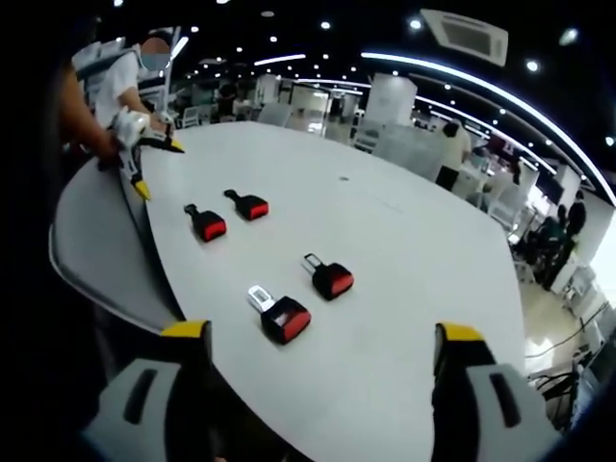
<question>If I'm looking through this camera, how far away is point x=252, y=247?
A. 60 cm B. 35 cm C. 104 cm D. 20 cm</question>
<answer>B</answer>
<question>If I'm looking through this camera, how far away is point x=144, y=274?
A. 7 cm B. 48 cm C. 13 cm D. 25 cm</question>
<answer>D</answer>
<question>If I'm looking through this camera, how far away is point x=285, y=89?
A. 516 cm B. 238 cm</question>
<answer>A</answer>
